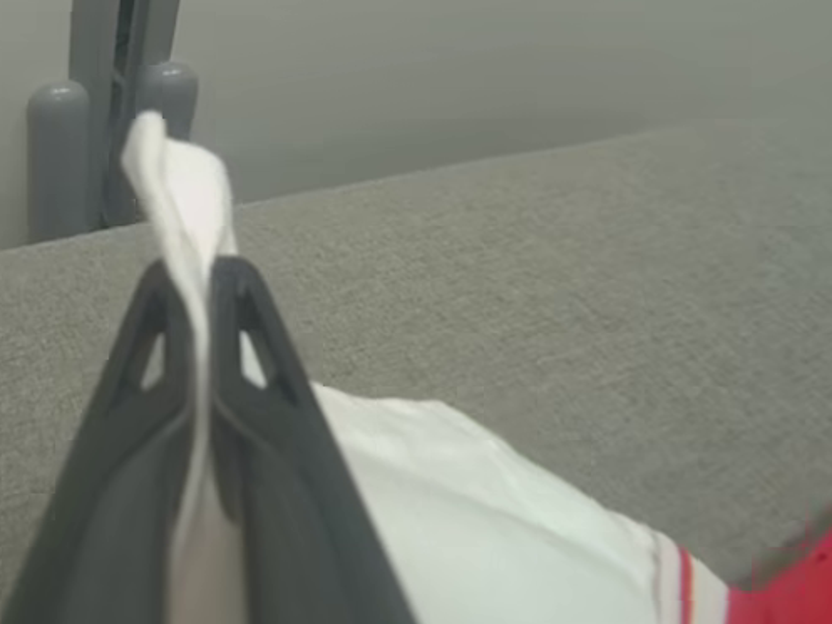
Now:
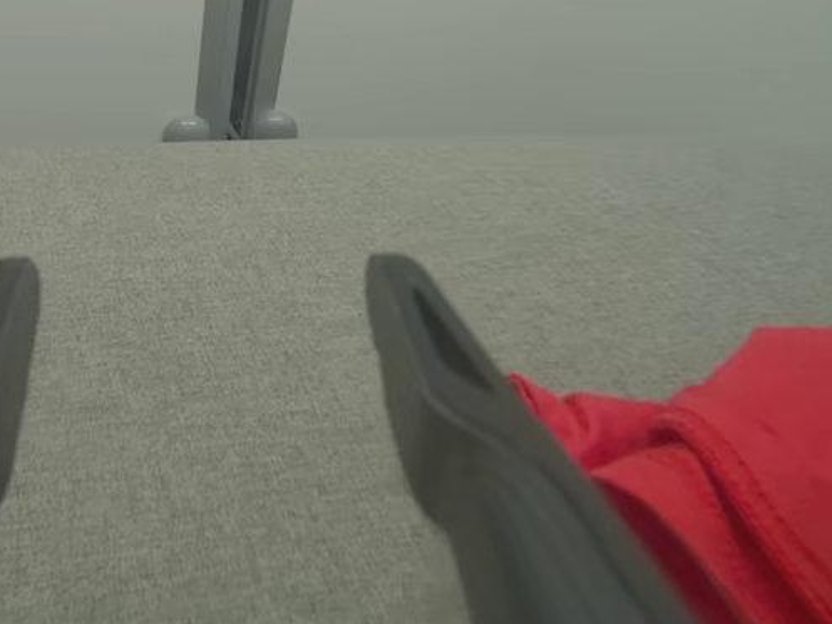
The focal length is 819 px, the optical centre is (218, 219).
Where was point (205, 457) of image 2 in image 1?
out of view
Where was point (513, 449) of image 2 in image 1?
on the gripper
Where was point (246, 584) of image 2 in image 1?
out of view
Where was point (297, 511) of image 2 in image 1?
out of view
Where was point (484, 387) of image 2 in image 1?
on the gripper
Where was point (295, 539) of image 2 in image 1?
out of view
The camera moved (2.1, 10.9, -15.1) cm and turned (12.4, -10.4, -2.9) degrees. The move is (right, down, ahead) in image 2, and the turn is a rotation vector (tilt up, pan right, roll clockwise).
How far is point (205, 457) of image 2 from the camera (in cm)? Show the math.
Match in image 1: out of view, so can't triangulate
Estimated depth ≈ 21.2 cm
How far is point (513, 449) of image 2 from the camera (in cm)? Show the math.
Match in image 1: it moves with the camera, so can't triangulate
Estimated depth ≈ 7.5 cm
